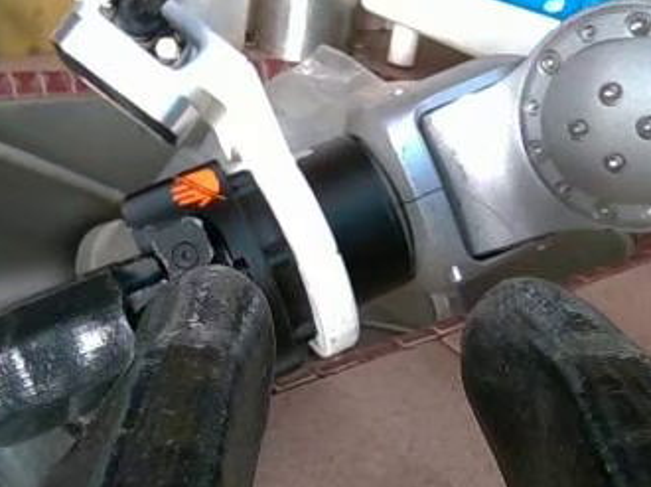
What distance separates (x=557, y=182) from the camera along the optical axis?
205 millimetres

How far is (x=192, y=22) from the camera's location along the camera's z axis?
190 millimetres

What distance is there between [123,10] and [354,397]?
0.14m

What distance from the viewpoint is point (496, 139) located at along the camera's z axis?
210mm

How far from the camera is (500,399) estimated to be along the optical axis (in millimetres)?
93

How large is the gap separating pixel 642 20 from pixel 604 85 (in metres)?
0.02

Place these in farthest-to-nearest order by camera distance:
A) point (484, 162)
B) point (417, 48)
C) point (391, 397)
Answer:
point (417, 48) → point (391, 397) → point (484, 162)

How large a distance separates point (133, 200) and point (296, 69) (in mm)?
378

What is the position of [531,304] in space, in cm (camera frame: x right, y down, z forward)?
(2.5, 0.7, 9.6)

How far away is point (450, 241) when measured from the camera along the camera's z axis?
219mm

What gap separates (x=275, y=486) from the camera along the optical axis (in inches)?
8.43

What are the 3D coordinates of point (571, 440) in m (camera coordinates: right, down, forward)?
(0.022, 0.018, 0.072)

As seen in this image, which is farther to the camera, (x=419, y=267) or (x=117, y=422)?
(x=419, y=267)

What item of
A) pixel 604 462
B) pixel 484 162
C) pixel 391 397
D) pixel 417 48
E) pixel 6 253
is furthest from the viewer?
pixel 417 48

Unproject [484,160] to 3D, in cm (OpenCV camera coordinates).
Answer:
(4.2, -2.2, 21.2)

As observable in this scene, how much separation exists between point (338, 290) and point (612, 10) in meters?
0.09

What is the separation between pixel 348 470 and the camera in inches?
8.79

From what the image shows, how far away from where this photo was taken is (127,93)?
0.616 feet

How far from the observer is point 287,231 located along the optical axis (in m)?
0.20

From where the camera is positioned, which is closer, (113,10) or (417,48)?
(113,10)

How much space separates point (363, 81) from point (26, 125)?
21.6cm

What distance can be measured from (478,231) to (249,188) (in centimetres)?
6.4

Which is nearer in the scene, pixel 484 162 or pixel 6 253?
pixel 484 162
